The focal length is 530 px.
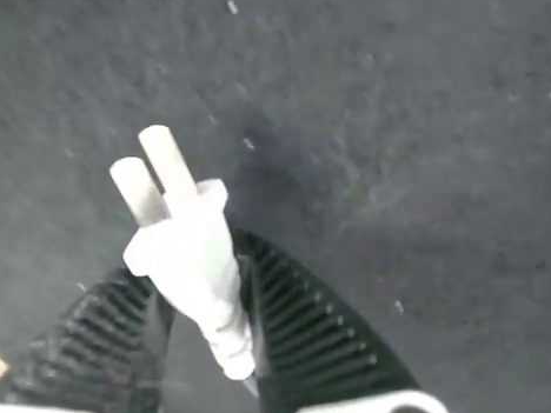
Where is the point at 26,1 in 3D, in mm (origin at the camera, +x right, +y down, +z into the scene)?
(-51, -42, 104)

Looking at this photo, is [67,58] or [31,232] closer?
[67,58]

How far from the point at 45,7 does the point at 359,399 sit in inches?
3.71

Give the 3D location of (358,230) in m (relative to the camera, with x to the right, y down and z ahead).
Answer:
(0.020, 0.006, 0.132)

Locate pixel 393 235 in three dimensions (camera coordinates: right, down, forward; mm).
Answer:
(29, 7, 133)

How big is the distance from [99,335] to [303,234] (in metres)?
0.057

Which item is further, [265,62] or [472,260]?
[472,260]

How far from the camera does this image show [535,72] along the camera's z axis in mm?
111

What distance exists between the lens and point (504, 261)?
136 millimetres

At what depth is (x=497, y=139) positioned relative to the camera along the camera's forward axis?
119 millimetres

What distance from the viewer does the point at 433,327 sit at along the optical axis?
14.9 cm

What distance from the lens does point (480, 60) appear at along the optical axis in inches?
4.30

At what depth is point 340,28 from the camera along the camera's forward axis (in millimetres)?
106

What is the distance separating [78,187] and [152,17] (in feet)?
0.155

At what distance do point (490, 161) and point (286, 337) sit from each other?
6.1 centimetres

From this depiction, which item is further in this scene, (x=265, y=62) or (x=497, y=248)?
(x=497, y=248)

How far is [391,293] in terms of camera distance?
0.143 m

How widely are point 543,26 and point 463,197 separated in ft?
0.130

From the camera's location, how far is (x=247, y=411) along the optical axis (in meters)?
0.170

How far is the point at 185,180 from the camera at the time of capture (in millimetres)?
109

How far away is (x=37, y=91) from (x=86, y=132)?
1.4cm
